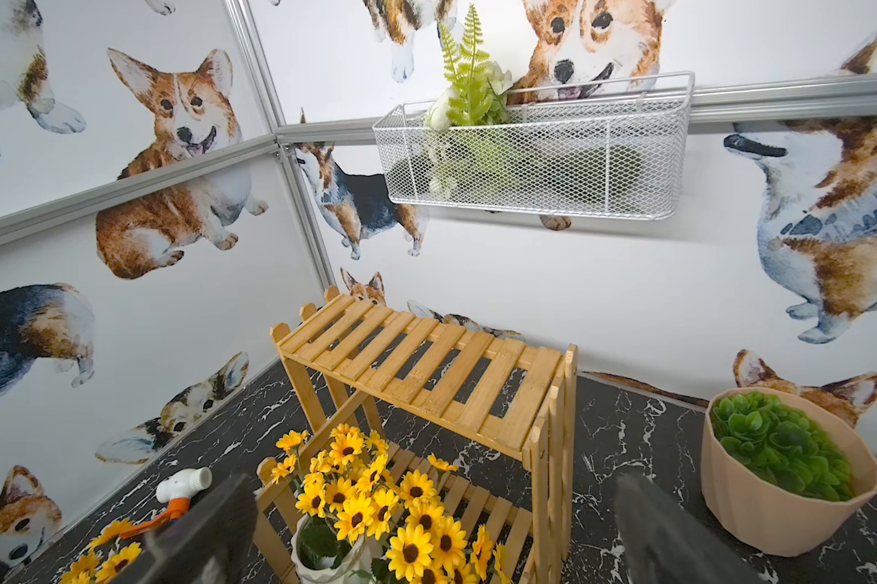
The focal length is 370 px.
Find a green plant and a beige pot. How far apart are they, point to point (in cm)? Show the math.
Green plant: at (765, 432), depth: about 39.9 cm
Beige pot: at (783, 522), depth: about 37.1 cm
Gap in the image plane: about 7.3 cm
Depth gap = 39.9 - 37.1 = 2.8 cm
Total distance = sqrt(gap in the image plane^2 + depth gap^2) = sqrt(7.3^2 + 2.8^2) = 7.8 cm
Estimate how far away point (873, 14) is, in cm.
34.4
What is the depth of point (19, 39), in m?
0.509
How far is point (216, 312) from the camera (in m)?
0.787
